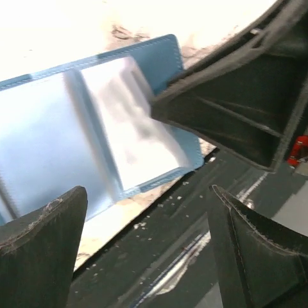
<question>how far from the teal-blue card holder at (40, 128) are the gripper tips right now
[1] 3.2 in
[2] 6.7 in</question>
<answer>1</answer>
